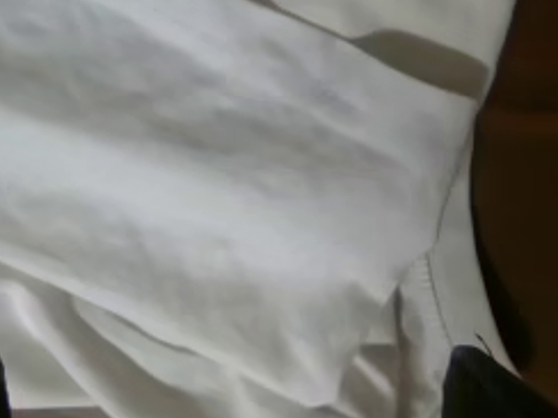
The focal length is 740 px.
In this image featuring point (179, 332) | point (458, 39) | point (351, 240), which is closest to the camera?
point (458, 39)

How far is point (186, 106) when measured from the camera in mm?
202

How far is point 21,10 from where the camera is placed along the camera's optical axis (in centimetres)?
19.6

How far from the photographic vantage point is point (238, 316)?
230 millimetres

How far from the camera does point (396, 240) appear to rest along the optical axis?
0.704ft

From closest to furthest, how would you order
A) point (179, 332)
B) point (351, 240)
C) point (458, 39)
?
1. point (458, 39)
2. point (351, 240)
3. point (179, 332)

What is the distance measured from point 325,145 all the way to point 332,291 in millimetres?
45

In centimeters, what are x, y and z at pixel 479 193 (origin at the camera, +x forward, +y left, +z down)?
(23.0, -6.0, -0.5)

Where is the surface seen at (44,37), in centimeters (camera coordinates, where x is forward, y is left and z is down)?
(19.8, 6.5, -4.7)

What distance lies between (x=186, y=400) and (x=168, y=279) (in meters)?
0.049

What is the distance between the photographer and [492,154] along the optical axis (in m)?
0.224

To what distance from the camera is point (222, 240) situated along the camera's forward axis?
21.7cm

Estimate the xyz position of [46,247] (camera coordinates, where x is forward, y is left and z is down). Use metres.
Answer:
(0.221, 0.070, 0.012)

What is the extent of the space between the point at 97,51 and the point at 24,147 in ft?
0.114

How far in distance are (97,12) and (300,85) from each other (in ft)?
0.192

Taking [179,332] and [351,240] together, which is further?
[179,332]

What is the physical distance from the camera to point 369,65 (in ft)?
0.638

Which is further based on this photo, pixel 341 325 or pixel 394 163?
pixel 341 325

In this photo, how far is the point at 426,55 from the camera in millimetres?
193

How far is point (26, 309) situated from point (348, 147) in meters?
0.117

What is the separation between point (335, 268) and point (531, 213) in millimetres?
63

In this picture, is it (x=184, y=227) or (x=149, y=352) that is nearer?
(x=184, y=227)

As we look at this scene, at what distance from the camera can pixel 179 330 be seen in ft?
0.773
